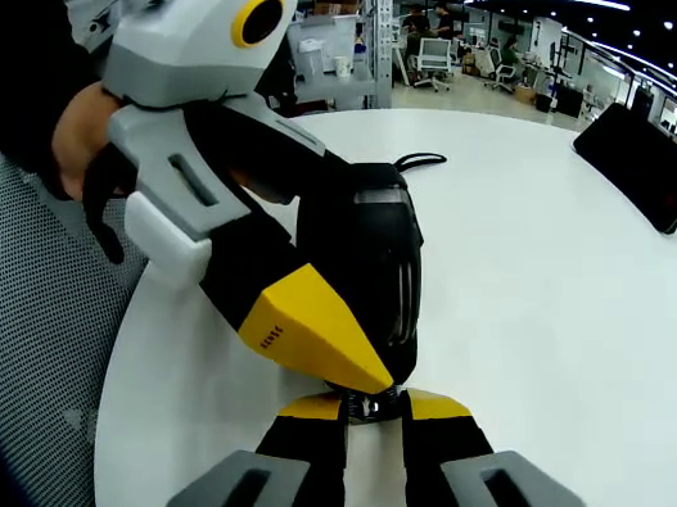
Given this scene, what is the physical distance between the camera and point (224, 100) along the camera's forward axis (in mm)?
109

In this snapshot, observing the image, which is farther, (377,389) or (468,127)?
(468,127)

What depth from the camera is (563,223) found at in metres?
0.19

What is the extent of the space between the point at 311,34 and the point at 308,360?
1.17m

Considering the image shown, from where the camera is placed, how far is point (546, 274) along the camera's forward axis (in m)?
0.15

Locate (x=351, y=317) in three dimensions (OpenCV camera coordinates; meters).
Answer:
(0.004, 0.019, 0.080)

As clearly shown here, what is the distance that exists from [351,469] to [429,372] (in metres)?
0.06

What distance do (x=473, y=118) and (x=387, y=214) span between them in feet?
1.37

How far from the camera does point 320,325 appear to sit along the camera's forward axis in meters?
0.07

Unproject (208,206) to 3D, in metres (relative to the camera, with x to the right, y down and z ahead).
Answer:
(-0.040, -0.015, 0.076)

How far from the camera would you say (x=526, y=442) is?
0.09m

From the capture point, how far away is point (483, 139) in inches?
12.37

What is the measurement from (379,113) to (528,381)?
42.3 cm

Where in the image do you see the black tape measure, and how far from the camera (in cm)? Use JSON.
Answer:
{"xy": [379, 250], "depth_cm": 8.4}

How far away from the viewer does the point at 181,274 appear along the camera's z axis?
0.07m

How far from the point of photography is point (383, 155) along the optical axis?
288 mm

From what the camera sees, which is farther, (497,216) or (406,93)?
(406,93)

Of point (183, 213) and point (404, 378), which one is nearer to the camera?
point (183, 213)
